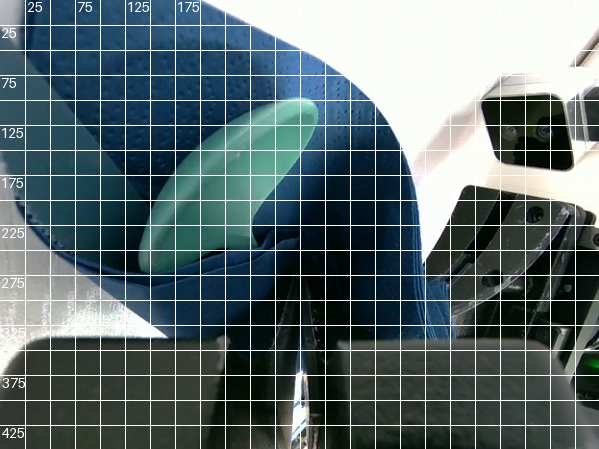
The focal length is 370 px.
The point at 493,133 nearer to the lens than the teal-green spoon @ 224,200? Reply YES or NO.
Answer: NO
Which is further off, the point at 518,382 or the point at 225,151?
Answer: the point at 225,151
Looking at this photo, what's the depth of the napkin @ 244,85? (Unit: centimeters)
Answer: 8.4cm
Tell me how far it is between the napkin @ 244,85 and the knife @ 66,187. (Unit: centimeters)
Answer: 4.4cm
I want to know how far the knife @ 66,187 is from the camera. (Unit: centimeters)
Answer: 7.0cm
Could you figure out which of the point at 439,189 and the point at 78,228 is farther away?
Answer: the point at 439,189
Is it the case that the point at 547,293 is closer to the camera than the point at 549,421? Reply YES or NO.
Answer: NO
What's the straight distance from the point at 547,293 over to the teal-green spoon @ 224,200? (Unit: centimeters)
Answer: 14.4cm
